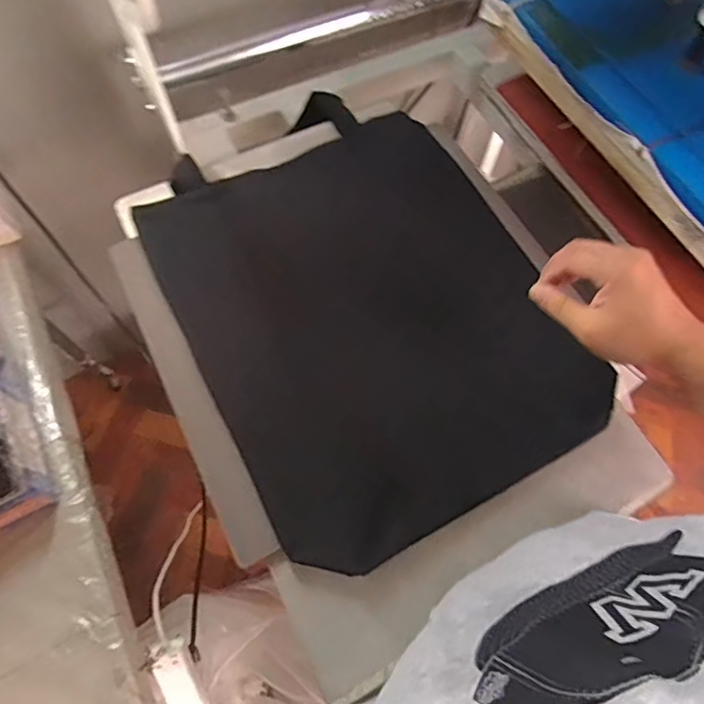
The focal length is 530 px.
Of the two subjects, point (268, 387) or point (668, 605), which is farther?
point (268, 387)

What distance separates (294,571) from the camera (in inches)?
19.62

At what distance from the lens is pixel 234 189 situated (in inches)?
24.77

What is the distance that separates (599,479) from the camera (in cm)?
53.7

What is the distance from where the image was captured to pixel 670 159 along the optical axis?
0.530 metres

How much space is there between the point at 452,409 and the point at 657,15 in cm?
50.7

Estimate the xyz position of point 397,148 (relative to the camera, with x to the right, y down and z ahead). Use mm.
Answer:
(61, -272, 686)

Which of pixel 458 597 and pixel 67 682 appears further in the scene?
pixel 67 682

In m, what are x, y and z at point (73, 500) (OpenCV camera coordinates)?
(-0.323, 0.171, 0.643)

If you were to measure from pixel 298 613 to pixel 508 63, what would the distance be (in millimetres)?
703

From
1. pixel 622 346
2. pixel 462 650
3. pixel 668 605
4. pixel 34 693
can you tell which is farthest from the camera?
pixel 34 693

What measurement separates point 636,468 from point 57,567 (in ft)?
2.073

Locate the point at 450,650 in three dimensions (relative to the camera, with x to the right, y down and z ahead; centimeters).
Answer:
(6.0, 17.9, 33.3)

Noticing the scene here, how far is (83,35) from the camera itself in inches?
29.55

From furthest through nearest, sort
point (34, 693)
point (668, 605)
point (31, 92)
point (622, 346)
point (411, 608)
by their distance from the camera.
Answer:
point (31, 92) > point (34, 693) > point (411, 608) > point (622, 346) > point (668, 605)

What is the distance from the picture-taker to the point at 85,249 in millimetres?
1054

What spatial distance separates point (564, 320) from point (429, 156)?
0.352 meters

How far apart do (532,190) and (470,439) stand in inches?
17.85

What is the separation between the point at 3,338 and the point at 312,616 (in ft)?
1.775

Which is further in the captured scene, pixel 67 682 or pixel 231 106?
pixel 231 106

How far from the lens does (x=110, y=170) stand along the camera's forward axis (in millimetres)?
965

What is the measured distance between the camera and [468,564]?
1.711 feet

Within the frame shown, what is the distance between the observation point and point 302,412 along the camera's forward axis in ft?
1.801
